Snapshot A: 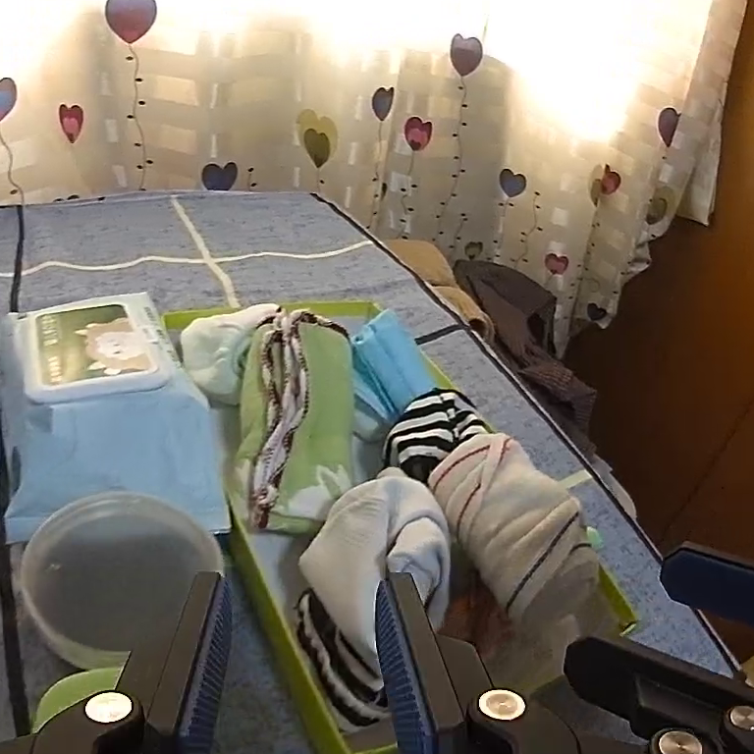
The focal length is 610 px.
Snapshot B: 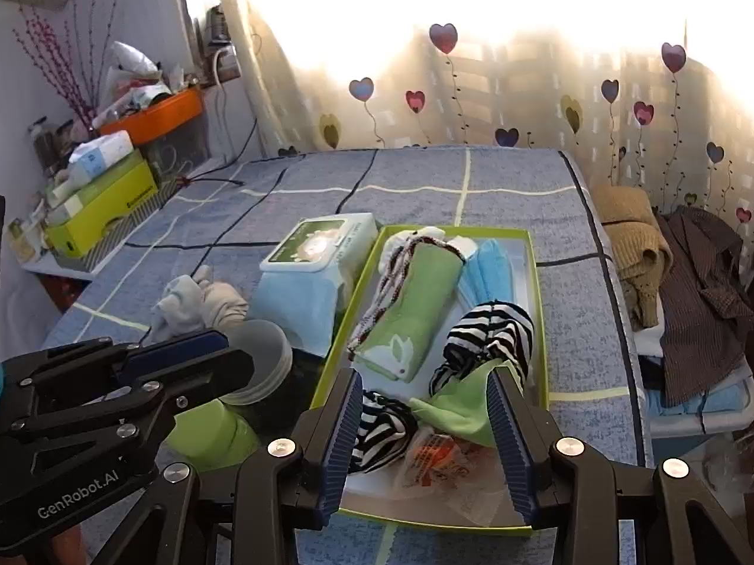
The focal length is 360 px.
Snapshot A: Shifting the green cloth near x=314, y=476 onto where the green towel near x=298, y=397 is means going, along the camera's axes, 0.7cm left, 3.7cm up and 0.8cm forward.
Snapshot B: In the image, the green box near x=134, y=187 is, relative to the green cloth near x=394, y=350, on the left.
